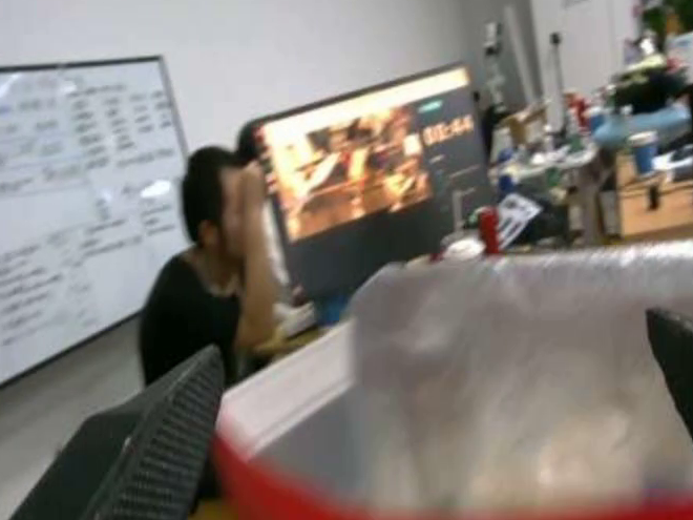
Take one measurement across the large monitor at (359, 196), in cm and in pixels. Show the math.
Actual size ≈ 59.7 cm
Edge pixels: (277, 219), (482, 162)
Apparent size = √((482 - 277)² + (219 - 162)²) = 213 px
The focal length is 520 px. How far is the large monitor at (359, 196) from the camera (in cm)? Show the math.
Distance = focal length × actual size / apparent size = 520 × 59.7 / 213 = 145.7 cm
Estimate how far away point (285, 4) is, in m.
3.584
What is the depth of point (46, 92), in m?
2.164
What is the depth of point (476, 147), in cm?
147.8
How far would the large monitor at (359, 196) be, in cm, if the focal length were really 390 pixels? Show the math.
Distance = focal length × actual size / apparent size = 390 × 59.7 / 213 = 109.3 cm
